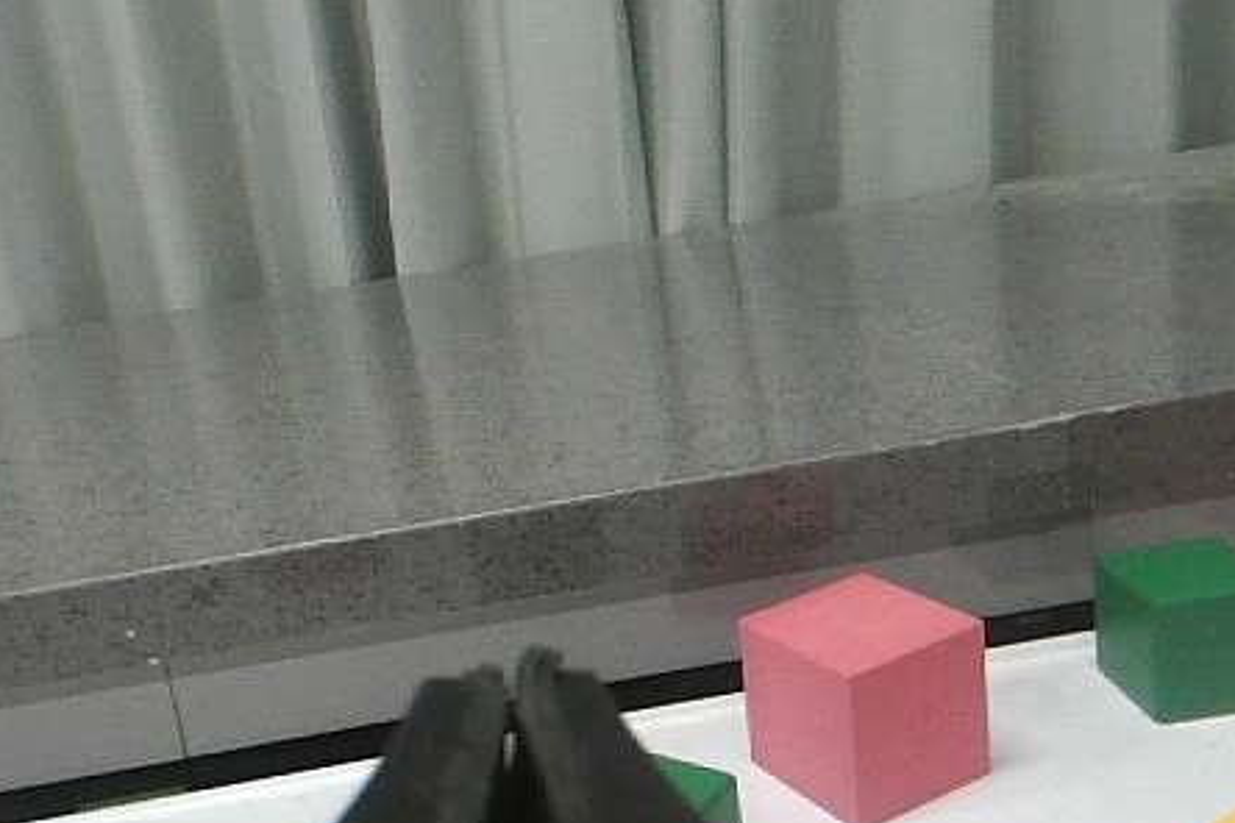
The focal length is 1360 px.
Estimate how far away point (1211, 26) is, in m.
1.182
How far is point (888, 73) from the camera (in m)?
1.152
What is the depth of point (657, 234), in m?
1.168
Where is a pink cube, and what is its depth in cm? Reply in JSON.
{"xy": [866, 674], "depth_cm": 45.5}
